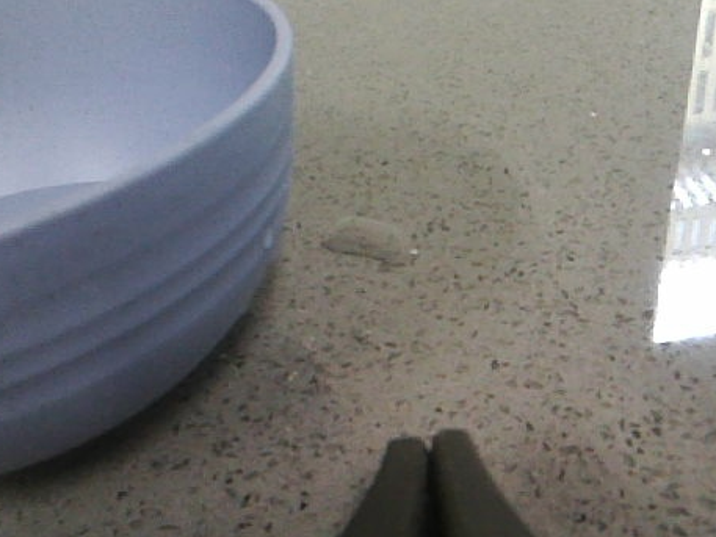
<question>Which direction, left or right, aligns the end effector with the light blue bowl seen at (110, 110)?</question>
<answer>Left, no doubt.</answer>
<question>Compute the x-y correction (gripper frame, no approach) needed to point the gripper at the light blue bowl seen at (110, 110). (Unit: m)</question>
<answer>You'd move 0.091 meters to the left and 0.040 meters up.</answer>
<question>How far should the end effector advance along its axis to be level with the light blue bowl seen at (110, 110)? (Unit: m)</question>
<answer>About 0.126 meters, forward only.</answer>
